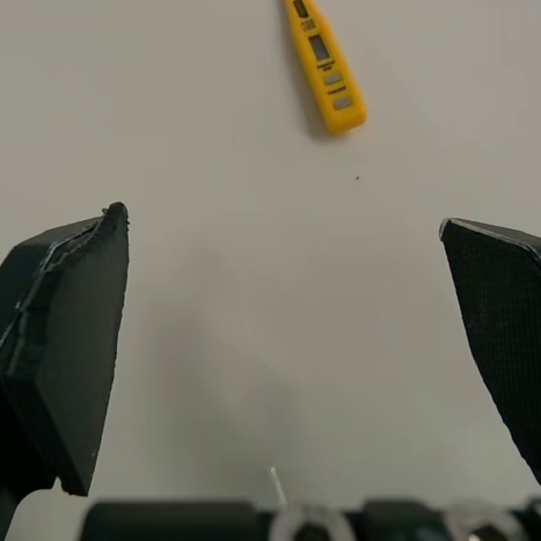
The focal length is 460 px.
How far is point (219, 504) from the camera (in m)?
0.046
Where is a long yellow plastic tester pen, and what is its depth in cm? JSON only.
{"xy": [335, 89], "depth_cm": 20.2}
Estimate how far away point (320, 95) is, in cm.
20.1
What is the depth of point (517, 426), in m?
0.072
